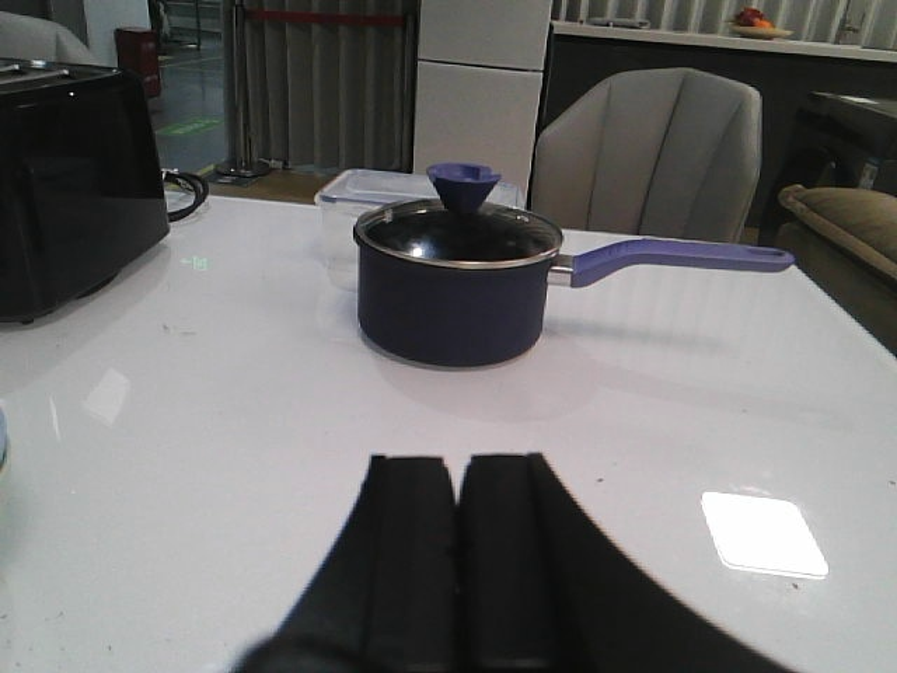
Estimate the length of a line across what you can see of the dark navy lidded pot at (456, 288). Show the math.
Actual span ≈ 33.3 cm
Edge pixels: (359, 264), (791, 264)
Span in pixels = 791 − 359 = 432 px
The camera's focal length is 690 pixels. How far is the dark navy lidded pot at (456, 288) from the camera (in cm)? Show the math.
Depth = focal length × actual span ÷ span in pixels = 690 × 33.3 ÷ 432 = 53.2 cm
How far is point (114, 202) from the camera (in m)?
0.62
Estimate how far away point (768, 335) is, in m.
0.65
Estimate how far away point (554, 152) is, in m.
1.56
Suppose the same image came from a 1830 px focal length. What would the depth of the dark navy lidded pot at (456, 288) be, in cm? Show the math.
Depth = focal length × actual span ÷ span in pixels = 1830 × 33.3 ÷ 432 = 141.1 cm
